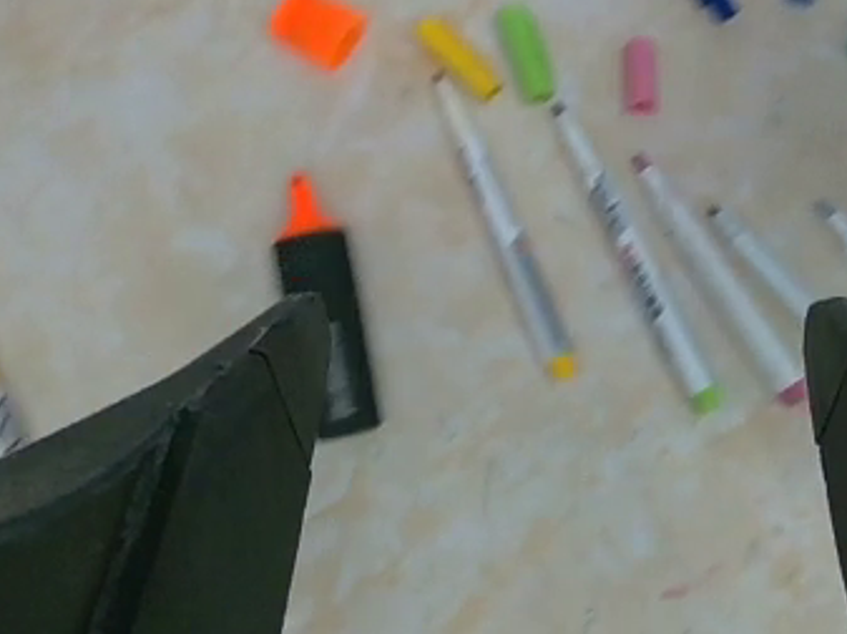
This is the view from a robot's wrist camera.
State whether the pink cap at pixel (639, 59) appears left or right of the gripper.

right

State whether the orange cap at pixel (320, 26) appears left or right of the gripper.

left

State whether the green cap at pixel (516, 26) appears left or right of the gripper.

left

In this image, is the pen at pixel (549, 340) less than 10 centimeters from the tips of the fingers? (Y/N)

N

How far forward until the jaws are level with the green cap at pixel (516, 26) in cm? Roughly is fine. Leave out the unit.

23

